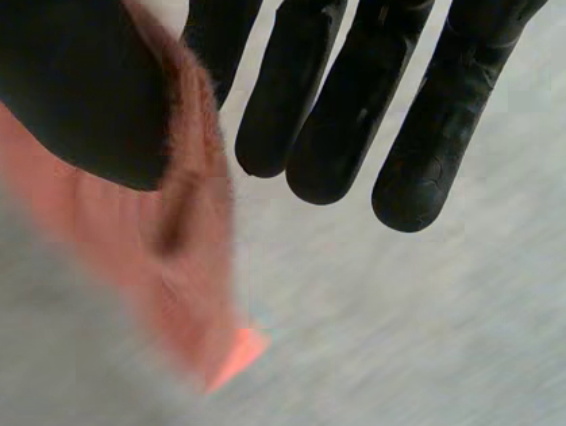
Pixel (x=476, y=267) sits 23.4 inches from the camera.
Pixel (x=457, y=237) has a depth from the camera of 23.5 inches.
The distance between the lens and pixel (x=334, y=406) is 22.8 inches.
